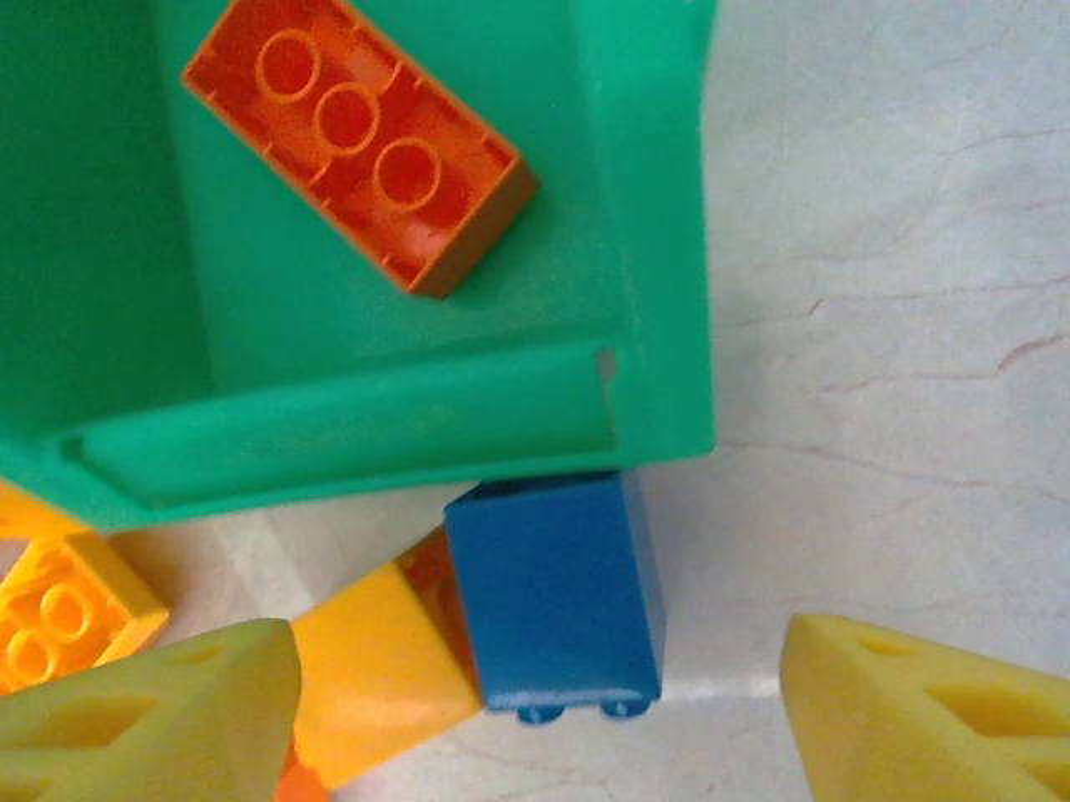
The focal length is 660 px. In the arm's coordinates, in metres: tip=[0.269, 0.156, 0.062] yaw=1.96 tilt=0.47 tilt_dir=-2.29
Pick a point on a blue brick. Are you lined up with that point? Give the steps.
Blue brick: at (552, 592)
Spot straight below the gripper: (561, 605)
Offset right in the image ≈ -0.001 m
Offset up in the image ≈ 0.003 m
Image right, in the arm's axes = (cos(yaw), sin(yaw)) = (cos(1.96), sin(1.96)) = (-0.379, 0.925)
Image up, in the arm's axes = (-sin(yaw), cos(yaw)) = (-0.925, -0.379)
Move = offset right * image right + offset up * image up = -0.001 * (-0.379, 0.925) + 0.003 * (-0.925, -0.379) = (-0.002, -0.002) m
Target = tip + move = (0.269, 0.156) + (-0.002, -0.002) = (0.267, 0.154) m
Distance to move = sqrt((-0.002)^2 + (-0.002)^2) = 0.003 m
Lined up (within 0.02 m)? 0.003 < 0.02, so yes
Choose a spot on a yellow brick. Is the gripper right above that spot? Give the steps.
Yellow brick: at (377, 670)
Spot straight below the gripper: (561, 605)
Offset right in the image ≈ -0.034 m
Offset up in the image ≈ -0.015 m
Image right, in the arm's axes = (cos(yaw), sin(yaw)) = (cos(1.96), sin(1.96)) = (-0.379, 0.925)
Image up, in the arm's axes = (-sin(yaw), cos(yaw)) = (-0.925, -0.379)
Move = offset right * image right + offset up * image up = -0.034 * (-0.379, 0.925) + (-0.015) * (-0.925, -0.379) = (0.027, -0.026) m
Target = tip + move = (0.269, 0.156) + (0.027, -0.026) = (0.296, 0.130) m
Distance to move = sqrt(0.027^2 + (-0.026)^2) = 0.037 m
Lined up (within 0.02 m)? 0.037 >= 0.02, so no
